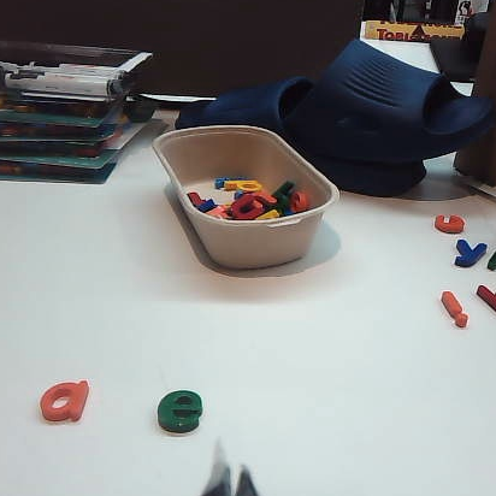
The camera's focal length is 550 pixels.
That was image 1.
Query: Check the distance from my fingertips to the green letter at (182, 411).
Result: The gap from the gripper tips to the green letter at (182, 411) is around 19.0cm.
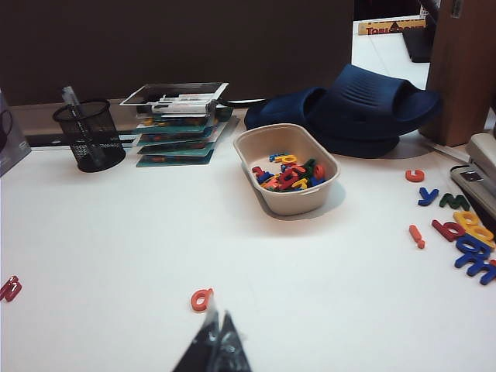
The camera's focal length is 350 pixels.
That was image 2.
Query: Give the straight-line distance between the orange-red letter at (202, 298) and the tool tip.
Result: The separation between the fingertips and the orange-red letter at (202, 298) measures 28.1cm.
